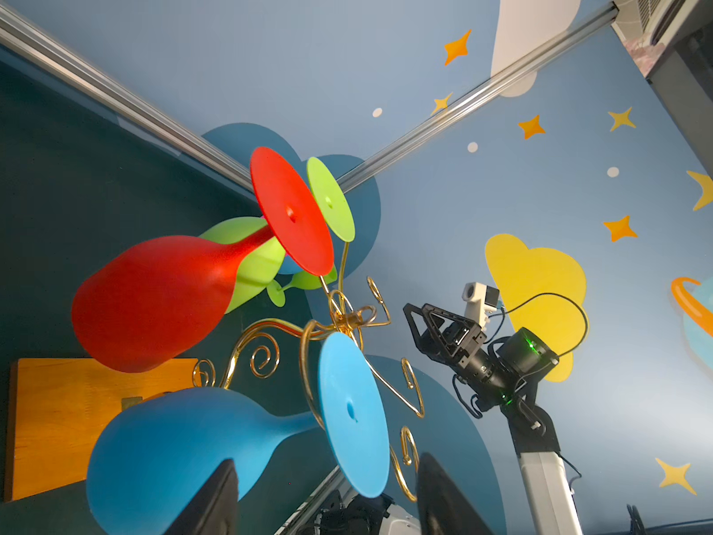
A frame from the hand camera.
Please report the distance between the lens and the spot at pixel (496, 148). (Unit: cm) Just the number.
84.6
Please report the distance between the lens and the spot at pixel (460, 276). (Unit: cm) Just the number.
83.8
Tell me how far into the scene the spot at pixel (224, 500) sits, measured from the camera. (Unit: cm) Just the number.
6.9
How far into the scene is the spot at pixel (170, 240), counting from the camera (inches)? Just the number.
8.1
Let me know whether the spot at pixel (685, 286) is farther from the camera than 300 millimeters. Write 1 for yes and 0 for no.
1
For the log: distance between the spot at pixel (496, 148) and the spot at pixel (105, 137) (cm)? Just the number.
85.7
